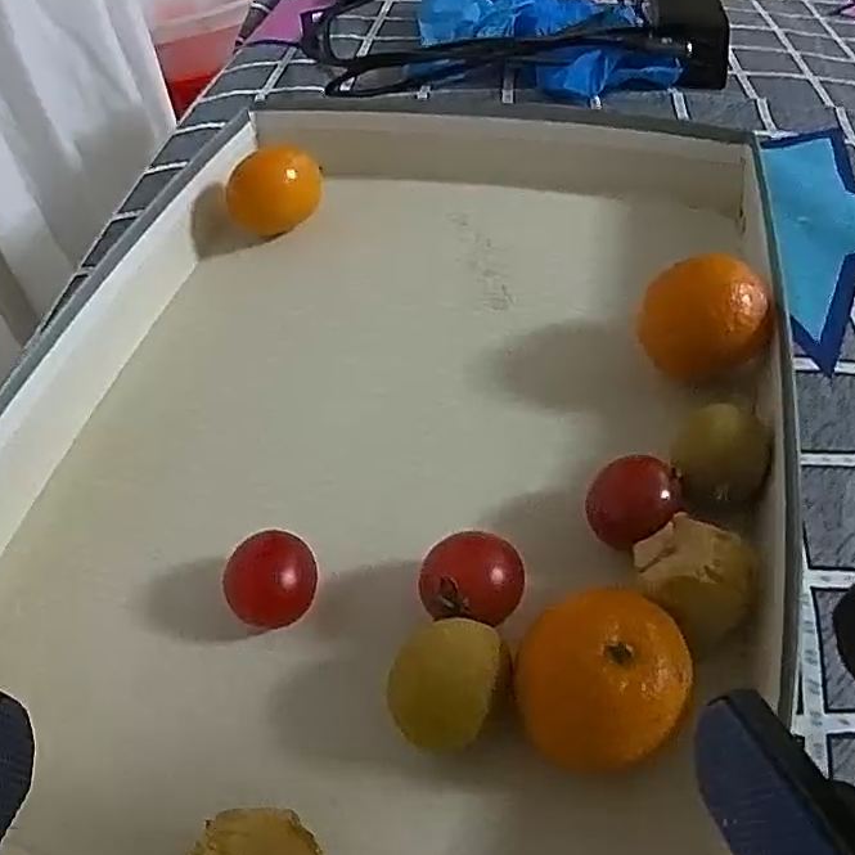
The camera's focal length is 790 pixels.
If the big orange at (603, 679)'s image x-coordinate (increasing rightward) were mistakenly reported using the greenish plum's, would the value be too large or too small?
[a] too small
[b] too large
a
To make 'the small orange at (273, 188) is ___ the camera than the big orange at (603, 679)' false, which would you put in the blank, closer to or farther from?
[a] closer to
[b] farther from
a
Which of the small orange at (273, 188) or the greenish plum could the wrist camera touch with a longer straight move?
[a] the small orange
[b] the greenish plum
a
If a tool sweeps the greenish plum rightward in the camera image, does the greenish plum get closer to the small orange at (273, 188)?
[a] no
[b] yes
a
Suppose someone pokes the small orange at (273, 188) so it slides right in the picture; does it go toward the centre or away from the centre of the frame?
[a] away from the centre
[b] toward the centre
b
